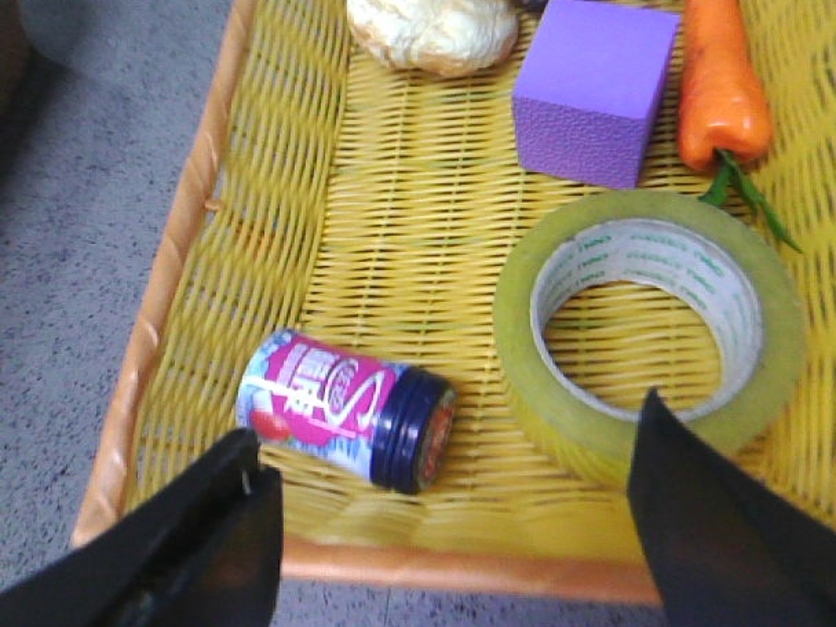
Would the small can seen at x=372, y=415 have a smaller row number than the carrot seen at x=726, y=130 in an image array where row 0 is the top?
No
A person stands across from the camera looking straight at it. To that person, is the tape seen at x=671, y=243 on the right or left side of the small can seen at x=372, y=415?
Left
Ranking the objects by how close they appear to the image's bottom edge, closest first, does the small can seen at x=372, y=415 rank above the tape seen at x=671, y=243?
Yes
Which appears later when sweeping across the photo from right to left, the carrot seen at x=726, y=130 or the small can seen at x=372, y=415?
The small can
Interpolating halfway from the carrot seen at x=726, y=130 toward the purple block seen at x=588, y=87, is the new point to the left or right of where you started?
Left
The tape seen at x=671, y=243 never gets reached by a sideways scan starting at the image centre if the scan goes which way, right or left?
Left
